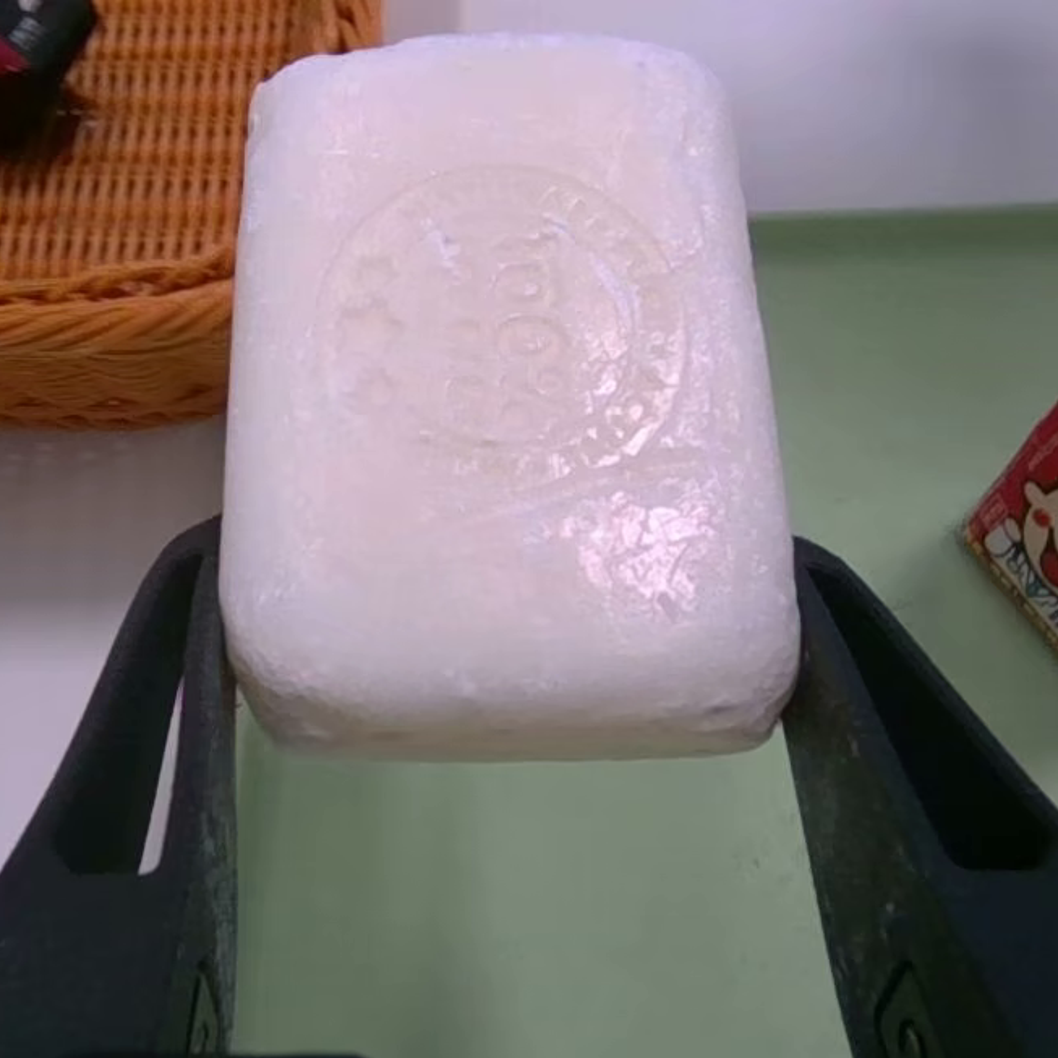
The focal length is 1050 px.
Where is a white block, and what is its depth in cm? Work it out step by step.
Pixel: (509, 561)
Edge pixels: (231, 401), (770, 393)
Apparent size = √((770 - 231)² + (401 - 393)²) = 539 px
Real size ≈ 6.0 cm
Depth = focal length · real size / apparent size = 1050 · 6.0 / 539 = 11.7 cm
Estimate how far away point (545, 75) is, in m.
0.127
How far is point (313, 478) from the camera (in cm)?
11.2
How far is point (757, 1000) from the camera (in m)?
0.215
